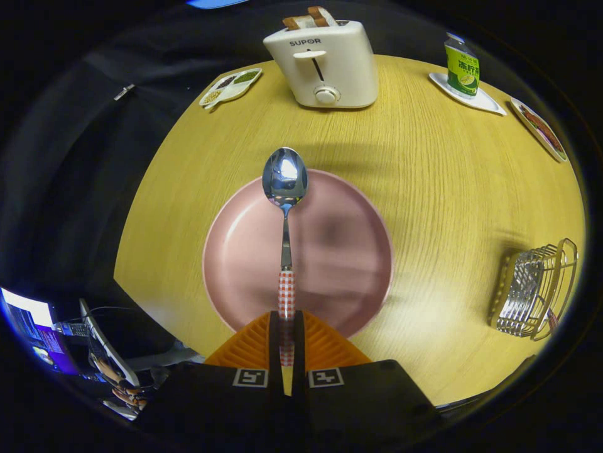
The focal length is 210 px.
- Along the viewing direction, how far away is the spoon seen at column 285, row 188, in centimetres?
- 17.5 cm
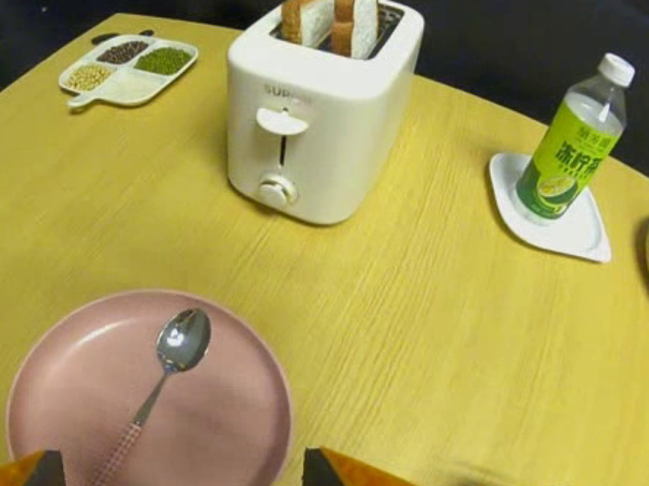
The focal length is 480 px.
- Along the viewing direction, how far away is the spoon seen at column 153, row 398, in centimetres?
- 30.1 cm
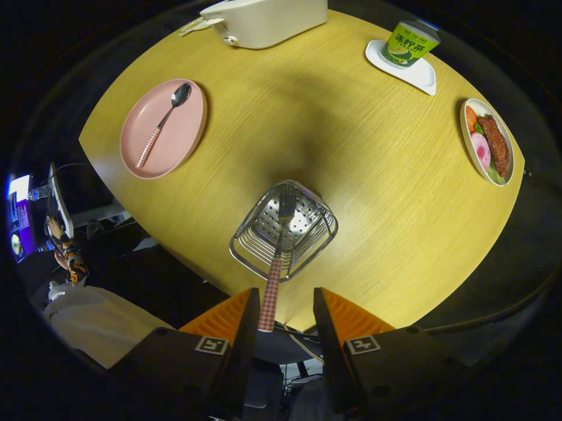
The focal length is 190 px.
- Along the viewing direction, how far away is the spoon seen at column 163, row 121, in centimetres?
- 25.5 cm
